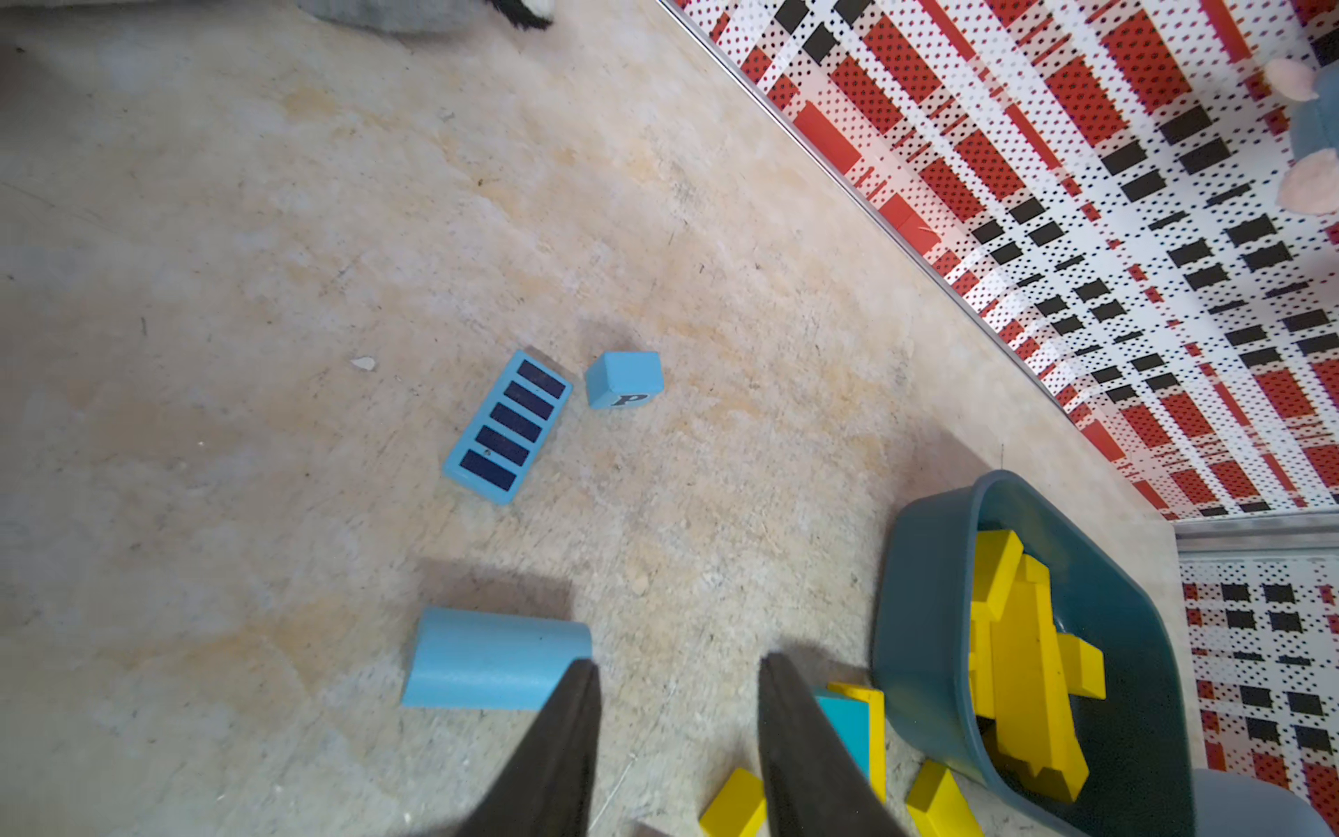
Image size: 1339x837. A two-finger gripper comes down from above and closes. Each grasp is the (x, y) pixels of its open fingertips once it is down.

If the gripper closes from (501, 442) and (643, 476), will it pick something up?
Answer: No

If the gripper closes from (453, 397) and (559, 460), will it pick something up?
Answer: Yes

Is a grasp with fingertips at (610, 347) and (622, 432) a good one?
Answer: Yes

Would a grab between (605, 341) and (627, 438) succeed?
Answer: Yes

